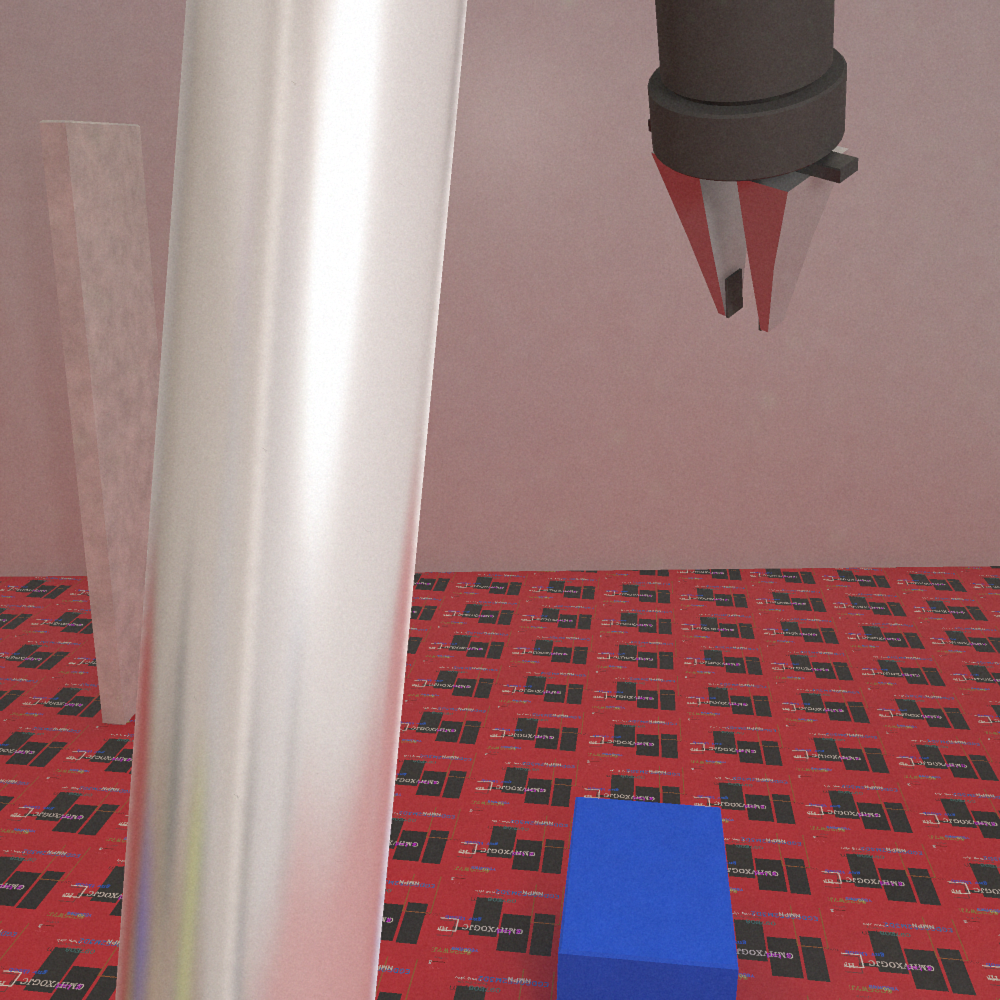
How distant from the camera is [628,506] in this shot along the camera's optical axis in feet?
10.86

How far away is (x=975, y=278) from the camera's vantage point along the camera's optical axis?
3167 millimetres

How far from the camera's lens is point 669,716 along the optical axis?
8.188 feet

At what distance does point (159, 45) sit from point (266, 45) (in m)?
3.05

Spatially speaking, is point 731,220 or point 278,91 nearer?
point 278,91

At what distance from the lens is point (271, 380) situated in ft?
0.53

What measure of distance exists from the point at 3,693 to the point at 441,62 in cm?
270.3

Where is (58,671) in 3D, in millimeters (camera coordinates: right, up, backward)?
(-1047, -407, -2685)

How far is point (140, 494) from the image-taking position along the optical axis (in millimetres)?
2458

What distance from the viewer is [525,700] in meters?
2.56

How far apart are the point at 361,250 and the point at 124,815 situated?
2153 millimetres

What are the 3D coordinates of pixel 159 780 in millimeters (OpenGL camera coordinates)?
(-51, -42, -169)

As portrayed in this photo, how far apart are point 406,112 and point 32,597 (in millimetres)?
3242

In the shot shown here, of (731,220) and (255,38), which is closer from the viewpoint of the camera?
(255,38)

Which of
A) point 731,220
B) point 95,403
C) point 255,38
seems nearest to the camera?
point 255,38

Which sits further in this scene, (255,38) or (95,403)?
(95,403)

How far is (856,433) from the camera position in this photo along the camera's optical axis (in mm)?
3282

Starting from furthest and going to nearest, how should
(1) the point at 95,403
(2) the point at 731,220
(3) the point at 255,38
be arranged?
(1) the point at 95,403, (2) the point at 731,220, (3) the point at 255,38

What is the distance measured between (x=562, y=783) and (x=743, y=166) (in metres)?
1.93

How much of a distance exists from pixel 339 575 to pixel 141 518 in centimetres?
242.4

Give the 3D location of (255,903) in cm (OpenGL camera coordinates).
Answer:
(-3.6, -5.9, -16.7)

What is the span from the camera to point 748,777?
2.25 m

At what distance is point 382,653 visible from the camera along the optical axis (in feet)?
0.57
